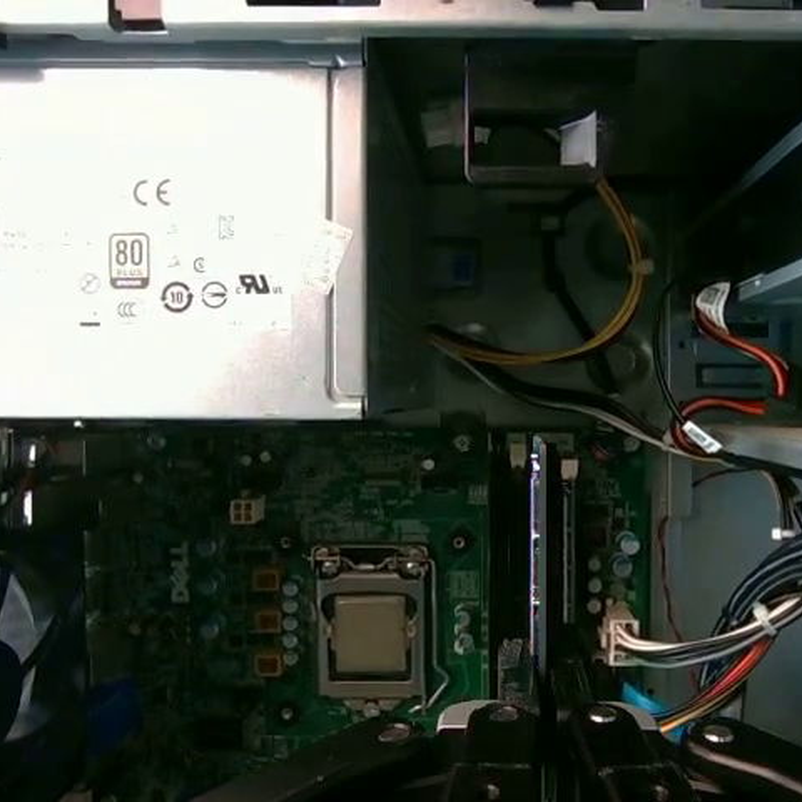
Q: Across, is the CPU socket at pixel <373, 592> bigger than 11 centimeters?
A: no
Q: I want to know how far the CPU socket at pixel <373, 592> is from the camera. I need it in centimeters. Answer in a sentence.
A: From where the picture was taken, the CPU socket at pixel <373, 592> is about 28.0 centimeters away.
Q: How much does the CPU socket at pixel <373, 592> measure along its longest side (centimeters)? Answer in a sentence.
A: The physical length of the CPU socket at pixel <373, 592> comes to roughly 6.6 centimeters.
